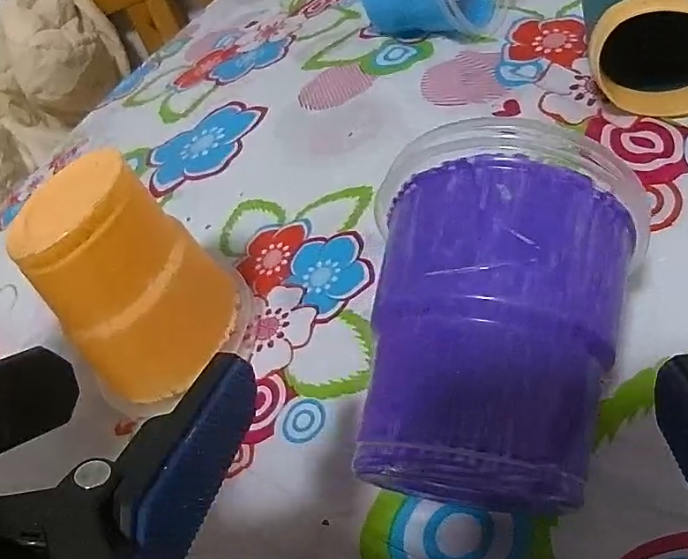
Input: Is the spot at 26,379 nearer to the camera than the spot at 297,550, or the other way round?
A) the spot at 297,550
B) the spot at 26,379
Output: B
Input: Which of these is closer to the viewer: the spot at 100,353 or the spot at 624,143?
A) the spot at 624,143
B) the spot at 100,353
Output: B
Input: Is the spot at 31,478 nearer to the camera than the spot at 107,92, or the other way round?
A) the spot at 31,478
B) the spot at 107,92
Output: A
Input: Given 150 millimetres, is the spot at 138,394 nearer the camera than that?
A) No
B) Yes
Output: A
Input: how far away is the spot at 624,143 from the spot at 138,394
A) 146 millimetres
B) 98 millimetres
C) 220 millimetres
Output: C
